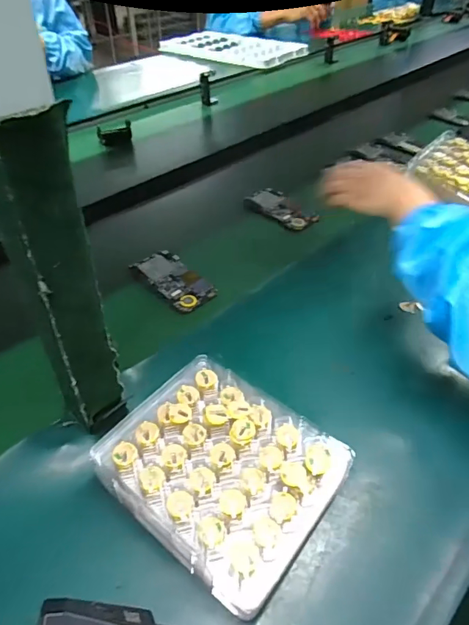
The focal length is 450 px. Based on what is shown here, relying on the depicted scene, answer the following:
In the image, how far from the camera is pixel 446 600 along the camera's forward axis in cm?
35.1

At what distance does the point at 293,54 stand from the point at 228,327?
3.355ft

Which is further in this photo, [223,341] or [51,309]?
[223,341]

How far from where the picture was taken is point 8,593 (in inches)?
13.83

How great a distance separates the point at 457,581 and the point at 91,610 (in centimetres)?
27.8

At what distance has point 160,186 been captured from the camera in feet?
2.535

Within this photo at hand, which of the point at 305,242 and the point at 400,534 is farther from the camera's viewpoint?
the point at 305,242

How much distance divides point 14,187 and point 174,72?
3.671ft

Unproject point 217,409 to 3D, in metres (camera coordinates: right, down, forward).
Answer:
(-0.016, 0.087, 0.404)

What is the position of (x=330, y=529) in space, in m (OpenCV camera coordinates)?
(0.083, 0.189, 0.393)

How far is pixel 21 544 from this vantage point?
37.4cm

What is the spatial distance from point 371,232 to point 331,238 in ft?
0.193

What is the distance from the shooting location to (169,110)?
0.993 metres

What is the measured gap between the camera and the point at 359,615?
35.0 cm

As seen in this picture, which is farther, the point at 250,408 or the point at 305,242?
the point at 305,242

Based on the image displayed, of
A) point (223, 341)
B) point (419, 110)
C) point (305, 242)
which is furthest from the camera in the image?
point (419, 110)

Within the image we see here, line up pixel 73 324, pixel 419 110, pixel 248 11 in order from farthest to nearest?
1. pixel 248 11
2. pixel 419 110
3. pixel 73 324

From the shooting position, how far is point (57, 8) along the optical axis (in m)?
1.063

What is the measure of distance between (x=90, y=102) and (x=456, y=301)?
1102mm

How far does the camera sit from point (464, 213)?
474 millimetres

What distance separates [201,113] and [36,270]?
2.815 feet

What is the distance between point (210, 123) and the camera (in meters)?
1.057

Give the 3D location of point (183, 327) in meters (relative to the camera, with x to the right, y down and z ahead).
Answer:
(-0.062, 0.018, 0.549)
